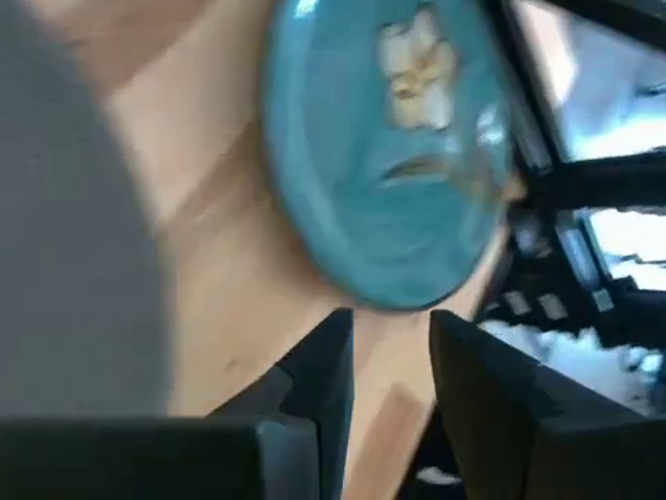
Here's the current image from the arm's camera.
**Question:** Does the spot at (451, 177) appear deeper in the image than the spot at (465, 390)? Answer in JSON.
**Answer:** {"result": true}

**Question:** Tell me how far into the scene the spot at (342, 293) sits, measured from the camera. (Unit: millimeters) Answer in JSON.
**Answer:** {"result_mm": 254}

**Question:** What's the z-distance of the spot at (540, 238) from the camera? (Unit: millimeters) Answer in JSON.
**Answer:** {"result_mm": 405}

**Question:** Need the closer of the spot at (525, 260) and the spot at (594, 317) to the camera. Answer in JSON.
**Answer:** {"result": "spot at (525, 260)"}

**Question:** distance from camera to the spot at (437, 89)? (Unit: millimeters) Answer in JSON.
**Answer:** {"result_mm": 303}

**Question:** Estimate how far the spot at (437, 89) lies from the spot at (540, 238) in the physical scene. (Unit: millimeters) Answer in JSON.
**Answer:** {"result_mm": 186}

